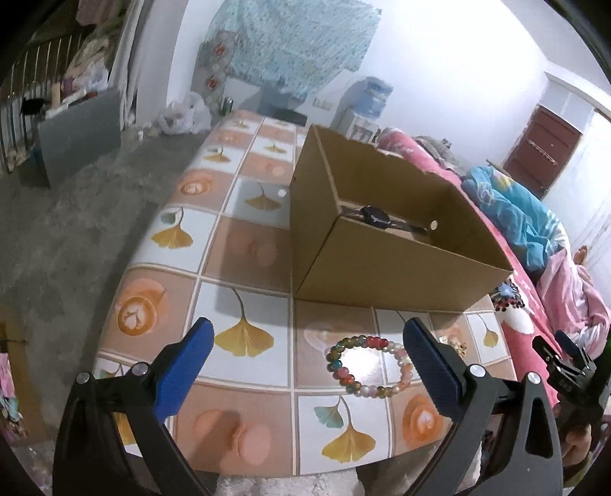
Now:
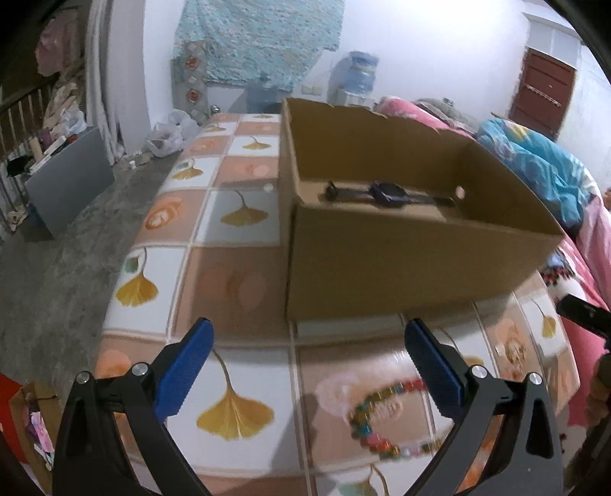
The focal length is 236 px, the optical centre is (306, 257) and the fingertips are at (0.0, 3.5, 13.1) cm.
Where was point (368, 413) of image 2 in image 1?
[340, 352]
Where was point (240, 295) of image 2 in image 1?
[258, 256]
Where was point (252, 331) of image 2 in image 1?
[264, 281]
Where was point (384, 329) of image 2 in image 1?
[357, 300]
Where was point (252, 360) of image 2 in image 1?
[262, 301]
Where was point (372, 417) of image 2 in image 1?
[343, 356]
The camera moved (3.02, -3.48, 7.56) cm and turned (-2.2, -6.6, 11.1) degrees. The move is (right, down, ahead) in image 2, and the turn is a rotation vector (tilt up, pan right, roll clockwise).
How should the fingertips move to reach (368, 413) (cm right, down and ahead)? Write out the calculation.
Match in image 1: (340, 352)
Lens distortion: too large to triangulate
Estimated depth ≈ 13.6 cm
Right of the camera ≈ 4.4 cm
Down from the camera ≈ 11.1 cm
Offset = (right, down, depth) - fingertips = (4.4, 11.1, 13.6) - (0.0, 3.5, 13.1) = (4.4, 7.6, 0.5) cm
Between the fingers? no
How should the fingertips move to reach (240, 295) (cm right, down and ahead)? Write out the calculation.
Match in image 1: (258, 256)
Lens distortion: small
With the camera's turn undone = (258, 256) rotated by (2.2, 6.6, -11.1) degrees = (285, 254)
Shift in x = 285 - 240 = 45 px
Pixels from centre = 285 - 306 = -21 px
Depth = (focal length × move right - pixels from centre × move ahead) / shift = (236 × 3.02 - (-21) × 7.56) / 45 = (712.72 - (-158.76)) / 45 = 871.48 / 45 = 19.4 cm
Right of the camera ≈ -5.7 cm
Down from the camera ≈ 3.3 cm
Offset = (right, down, depth) - fingertips = (-5.7, 3.3, 19.4) - (0.0, 3.5, 13.1) = (-5.7, -0.2, 6.3) cm
Between the fingers? no
